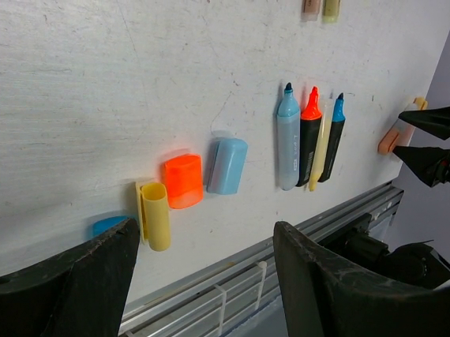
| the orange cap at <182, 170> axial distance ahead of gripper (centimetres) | 5.3 |
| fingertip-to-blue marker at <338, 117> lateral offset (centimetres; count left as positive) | -13.2 |
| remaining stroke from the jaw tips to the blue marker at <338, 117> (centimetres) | 18.4 |
